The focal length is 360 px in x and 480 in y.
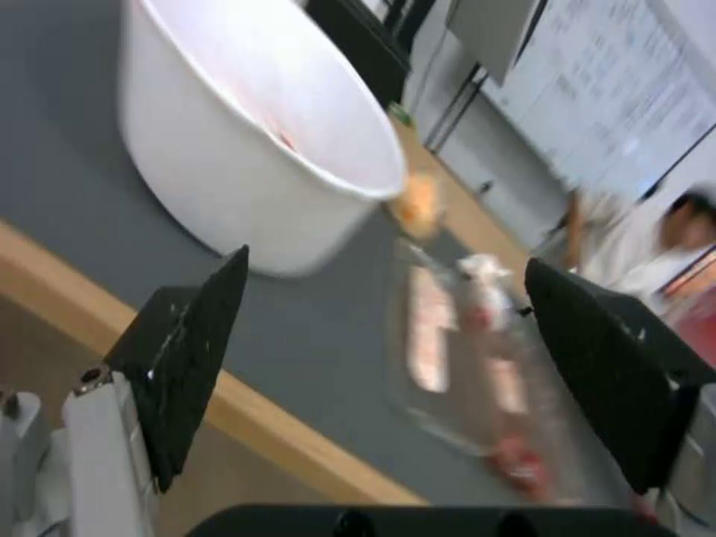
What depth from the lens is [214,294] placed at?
4.00 inches

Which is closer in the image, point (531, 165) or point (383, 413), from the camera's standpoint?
point (383, 413)

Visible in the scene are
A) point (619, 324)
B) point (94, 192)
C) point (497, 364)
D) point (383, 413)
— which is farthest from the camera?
point (497, 364)

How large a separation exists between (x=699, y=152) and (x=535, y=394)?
338.5 cm

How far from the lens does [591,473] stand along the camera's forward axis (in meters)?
0.454

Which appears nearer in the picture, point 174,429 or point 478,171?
point 174,429

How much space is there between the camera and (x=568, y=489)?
397mm

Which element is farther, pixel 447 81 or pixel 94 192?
pixel 447 81

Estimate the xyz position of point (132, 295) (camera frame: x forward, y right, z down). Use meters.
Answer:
(0.202, -0.126, 0.012)

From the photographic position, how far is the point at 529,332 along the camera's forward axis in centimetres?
58.6

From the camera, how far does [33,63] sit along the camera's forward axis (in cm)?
24.0

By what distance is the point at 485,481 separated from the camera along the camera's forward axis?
0.313 meters

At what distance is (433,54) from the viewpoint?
9.149 ft

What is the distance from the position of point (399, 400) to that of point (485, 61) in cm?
178.5

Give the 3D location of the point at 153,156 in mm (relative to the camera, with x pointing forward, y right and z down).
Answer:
(224, -126, -52)

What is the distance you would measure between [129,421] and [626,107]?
3499mm

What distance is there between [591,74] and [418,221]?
2916 millimetres

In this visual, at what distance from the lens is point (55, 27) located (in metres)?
0.268

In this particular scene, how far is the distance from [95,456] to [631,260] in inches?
83.97

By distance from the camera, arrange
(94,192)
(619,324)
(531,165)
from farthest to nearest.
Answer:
(531,165), (94,192), (619,324)

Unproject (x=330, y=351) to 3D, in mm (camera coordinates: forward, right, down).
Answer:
(279, -21, 48)

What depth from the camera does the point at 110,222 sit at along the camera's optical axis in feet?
0.708

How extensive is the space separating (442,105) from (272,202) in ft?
9.790
